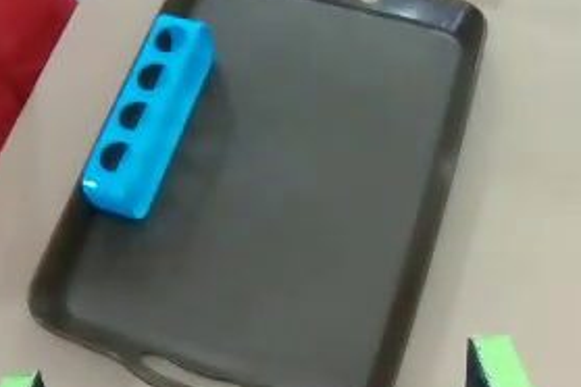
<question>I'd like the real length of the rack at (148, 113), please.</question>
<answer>approx. 176 millimetres</answer>
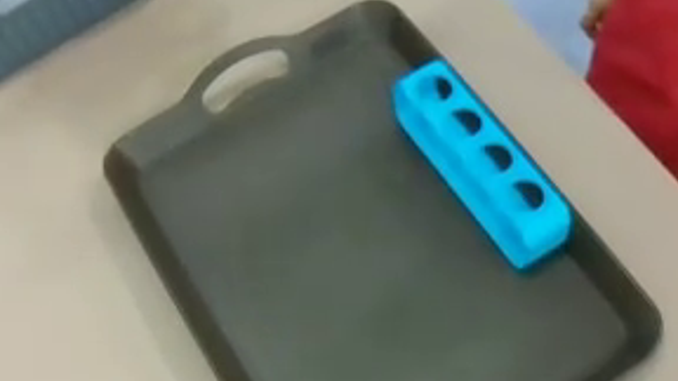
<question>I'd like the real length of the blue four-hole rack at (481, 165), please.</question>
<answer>approx. 177 millimetres</answer>
